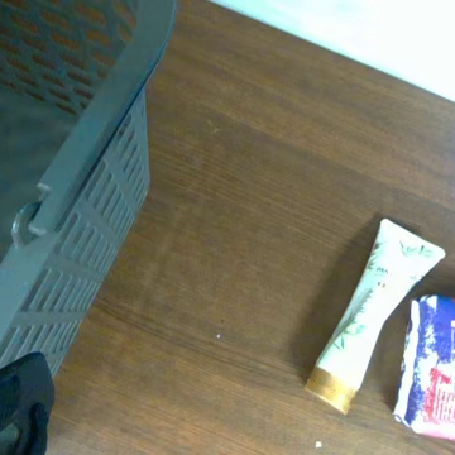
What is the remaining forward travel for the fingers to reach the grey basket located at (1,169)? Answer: Approx. 337 mm
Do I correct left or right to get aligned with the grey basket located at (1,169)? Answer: Left
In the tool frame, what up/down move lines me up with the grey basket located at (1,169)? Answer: Down 59 mm
